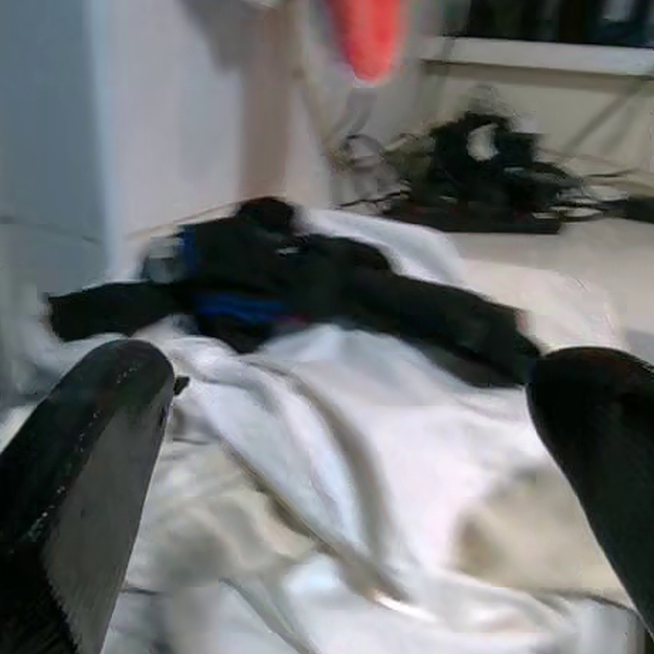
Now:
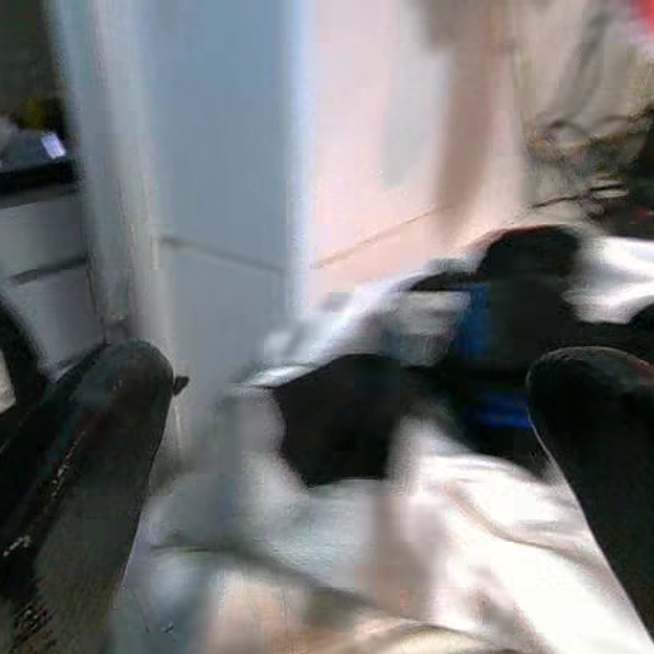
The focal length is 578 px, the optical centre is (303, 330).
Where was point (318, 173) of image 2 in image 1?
[122, 162]
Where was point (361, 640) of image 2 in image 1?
hidden
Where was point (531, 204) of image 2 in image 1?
[337, 204]
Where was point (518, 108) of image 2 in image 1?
[314, 122]
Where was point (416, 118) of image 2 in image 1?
[213, 124]
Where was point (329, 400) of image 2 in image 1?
[94, 302]
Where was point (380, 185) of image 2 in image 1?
[183, 175]
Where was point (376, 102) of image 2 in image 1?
[173, 109]
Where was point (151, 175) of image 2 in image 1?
out of view
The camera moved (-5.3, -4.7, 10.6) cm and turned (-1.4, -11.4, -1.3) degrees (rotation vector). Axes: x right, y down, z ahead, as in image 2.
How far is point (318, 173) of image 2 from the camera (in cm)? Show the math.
In image 1: (122, 162)
Lens distortion: small
Without the rotation = (122, 162) rotated by (1.4, 11.4, 1.3) degrees = (245, 151)
Disparity in x = 245 − 318 = -73 px
Pixels from centre = 245 − 303 = -58 px
Depth = (focal length × move right − pixels from centre × move ahead) / disparity = (578 × (-5.3) − (-58) × 10.6) / (-73) = (-3063.4 − (-614.8)) / (-73) = -2448.6 / (-73) = 33.5 cm
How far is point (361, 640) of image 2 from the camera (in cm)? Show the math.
In image 1: hidden, so can't triangulate
Depth ≈ 16.9 cm
